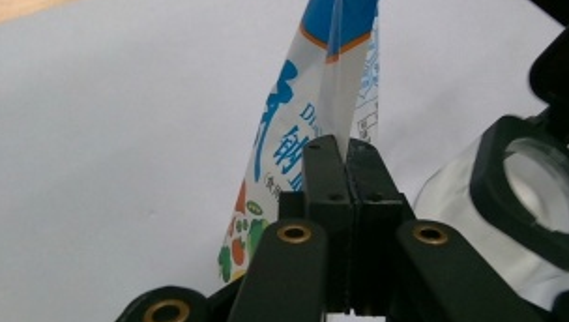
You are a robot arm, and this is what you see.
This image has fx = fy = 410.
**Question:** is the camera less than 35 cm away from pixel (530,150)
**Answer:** Yes.

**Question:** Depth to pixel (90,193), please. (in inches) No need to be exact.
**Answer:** 9 in.

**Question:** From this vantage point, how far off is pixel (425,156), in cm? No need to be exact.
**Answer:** 31 cm.

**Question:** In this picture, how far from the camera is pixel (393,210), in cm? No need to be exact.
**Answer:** 8 cm.

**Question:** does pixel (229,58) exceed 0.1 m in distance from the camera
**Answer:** Yes.

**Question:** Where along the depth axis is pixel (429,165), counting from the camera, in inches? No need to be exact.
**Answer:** 12 in.

